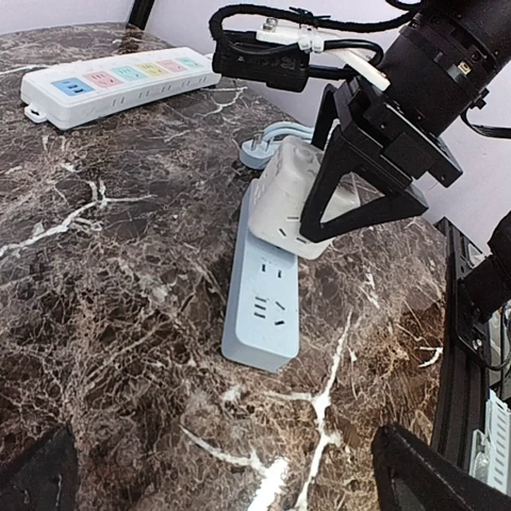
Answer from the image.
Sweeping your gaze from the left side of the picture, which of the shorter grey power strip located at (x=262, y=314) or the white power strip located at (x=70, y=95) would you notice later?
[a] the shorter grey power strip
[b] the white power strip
[a] the shorter grey power strip
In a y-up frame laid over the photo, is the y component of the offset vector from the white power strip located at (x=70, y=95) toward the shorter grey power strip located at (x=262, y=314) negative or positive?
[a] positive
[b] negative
[b] negative
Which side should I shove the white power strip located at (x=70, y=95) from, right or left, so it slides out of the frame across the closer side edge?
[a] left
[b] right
[b] right
